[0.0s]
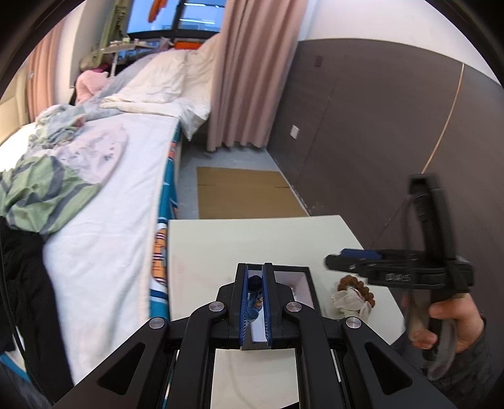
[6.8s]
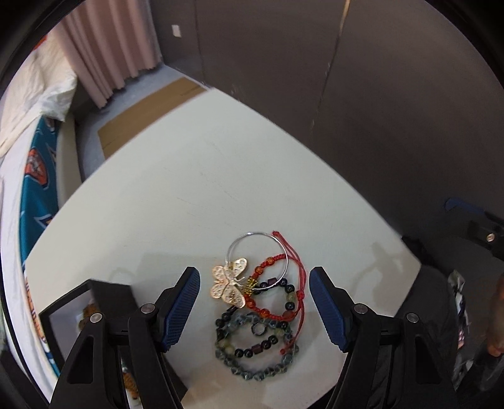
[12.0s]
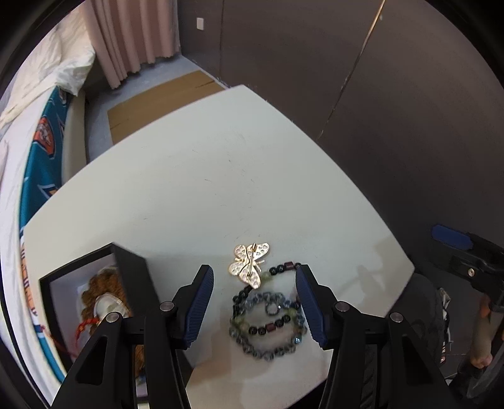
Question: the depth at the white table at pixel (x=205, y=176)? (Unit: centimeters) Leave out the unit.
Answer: 19.6

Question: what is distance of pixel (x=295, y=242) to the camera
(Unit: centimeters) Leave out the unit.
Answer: 17.9

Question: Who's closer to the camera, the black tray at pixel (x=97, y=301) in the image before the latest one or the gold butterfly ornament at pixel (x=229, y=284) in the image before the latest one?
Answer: black tray

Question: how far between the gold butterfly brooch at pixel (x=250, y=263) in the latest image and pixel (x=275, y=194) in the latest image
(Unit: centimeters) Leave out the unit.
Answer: 7.4

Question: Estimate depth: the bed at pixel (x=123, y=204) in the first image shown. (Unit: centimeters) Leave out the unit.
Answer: 36.2

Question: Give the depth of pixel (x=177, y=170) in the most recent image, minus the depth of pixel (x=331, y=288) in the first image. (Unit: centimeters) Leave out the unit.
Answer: -14.4

